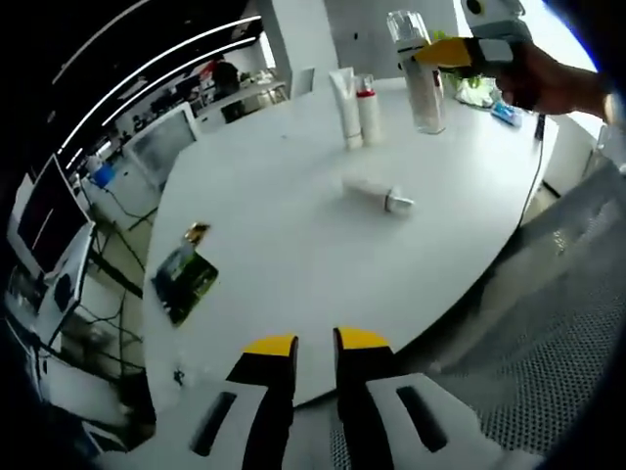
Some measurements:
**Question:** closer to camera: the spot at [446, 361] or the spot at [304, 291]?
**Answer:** the spot at [446, 361]

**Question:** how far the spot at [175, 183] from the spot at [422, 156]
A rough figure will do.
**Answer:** approximately 72 cm

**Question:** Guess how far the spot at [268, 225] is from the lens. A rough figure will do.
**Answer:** approximately 32 cm

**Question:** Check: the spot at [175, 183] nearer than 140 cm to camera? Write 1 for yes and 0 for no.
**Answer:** 1

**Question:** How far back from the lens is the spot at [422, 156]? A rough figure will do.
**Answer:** approximately 37 cm

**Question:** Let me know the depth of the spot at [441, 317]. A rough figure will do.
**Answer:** approximately 18 cm

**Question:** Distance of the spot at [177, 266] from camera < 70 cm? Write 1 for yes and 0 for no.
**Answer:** 1

